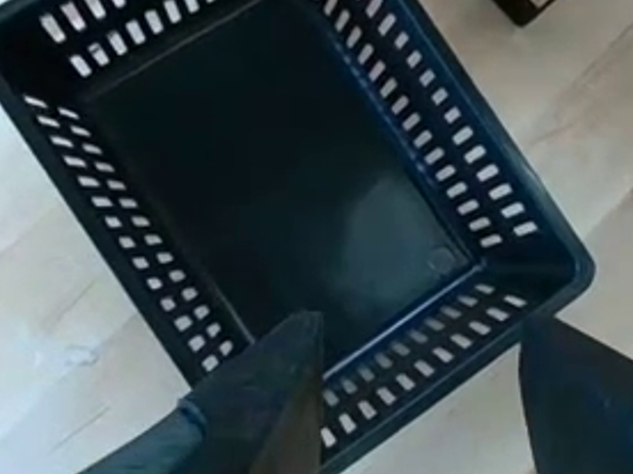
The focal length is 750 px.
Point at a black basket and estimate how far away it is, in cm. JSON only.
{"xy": [258, 124], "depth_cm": 25.7}
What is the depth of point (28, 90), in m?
0.213
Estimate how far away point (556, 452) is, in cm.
9.1
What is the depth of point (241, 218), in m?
0.254
